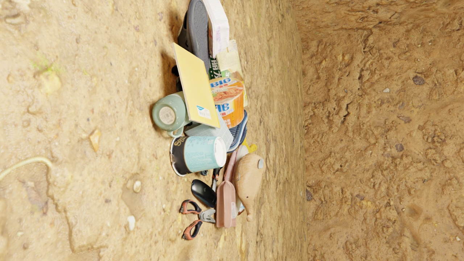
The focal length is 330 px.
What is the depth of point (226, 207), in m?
1.019
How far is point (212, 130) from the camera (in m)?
0.903
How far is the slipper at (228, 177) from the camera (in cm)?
117.8
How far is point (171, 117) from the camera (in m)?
0.772
